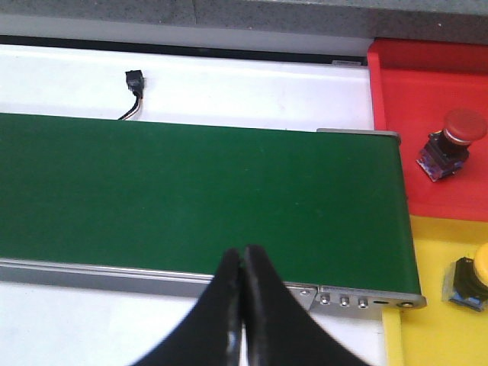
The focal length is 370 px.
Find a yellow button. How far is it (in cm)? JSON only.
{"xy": [482, 253], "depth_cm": 28.9}
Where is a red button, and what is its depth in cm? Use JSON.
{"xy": [465, 125], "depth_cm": 35.0}
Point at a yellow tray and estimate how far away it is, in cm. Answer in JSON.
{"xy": [443, 333], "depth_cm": 32.5}
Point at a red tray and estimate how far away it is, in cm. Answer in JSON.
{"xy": [422, 80], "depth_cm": 48.6}
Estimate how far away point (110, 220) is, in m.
0.32
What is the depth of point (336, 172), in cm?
33.7
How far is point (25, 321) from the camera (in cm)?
34.0
